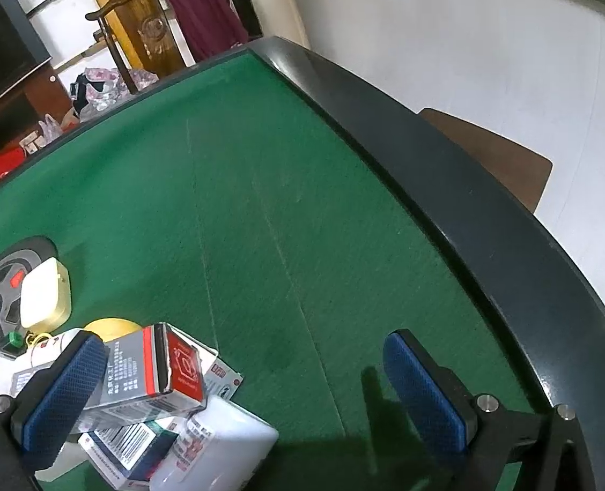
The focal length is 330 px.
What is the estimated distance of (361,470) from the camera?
0.384 feet

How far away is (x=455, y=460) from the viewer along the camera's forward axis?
0.203 feet

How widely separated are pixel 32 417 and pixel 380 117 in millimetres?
293

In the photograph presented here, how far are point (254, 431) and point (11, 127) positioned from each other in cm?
255.2

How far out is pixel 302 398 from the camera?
5.72 inches

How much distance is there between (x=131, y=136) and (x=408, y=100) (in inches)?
49.82

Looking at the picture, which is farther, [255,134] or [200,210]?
[255,134]

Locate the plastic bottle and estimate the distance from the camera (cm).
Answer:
[206, 469], 9.9 cm

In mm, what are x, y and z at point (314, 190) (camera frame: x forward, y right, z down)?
(236, 9, -39)

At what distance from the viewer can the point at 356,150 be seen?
25.6 cm

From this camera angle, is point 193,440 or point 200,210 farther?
point 200,210

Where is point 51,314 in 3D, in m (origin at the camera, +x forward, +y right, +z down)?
(0.189, -0.181, 0.053)

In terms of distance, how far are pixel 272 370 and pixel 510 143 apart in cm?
75.5

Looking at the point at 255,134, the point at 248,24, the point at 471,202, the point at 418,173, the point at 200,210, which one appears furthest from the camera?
the point at 248,24

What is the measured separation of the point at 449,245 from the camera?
17.3 cm

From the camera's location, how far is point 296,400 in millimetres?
145

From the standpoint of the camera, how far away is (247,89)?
391mm

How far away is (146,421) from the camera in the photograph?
10.8 cm
